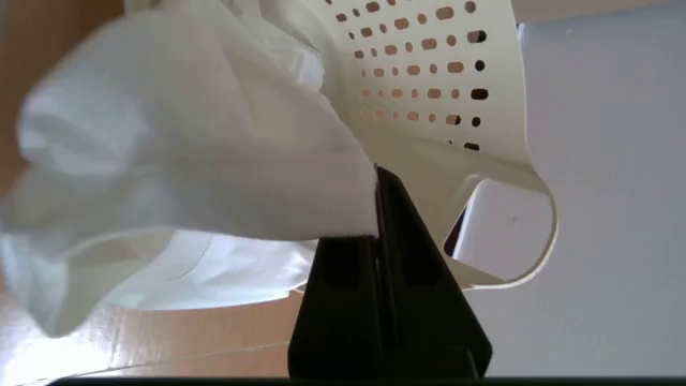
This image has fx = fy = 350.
- Given point x=525, y=336 and point x=393, y=110, return the one farther from the camera.
- Point x=525, y=336
- Could you estimate how far point x=408, y=117 is from the camera in inches?
- 20.0 in
- Depth of point x=537, y=69 from the viewer in inches?
- 29.4 in
- How far away does point x=165, y=331 sit from the point where this was shot in inches?
- 21.7 in
- Has point x=307, y=28 got more than 10 in of space between it and the camera? (Y/N)
- Y
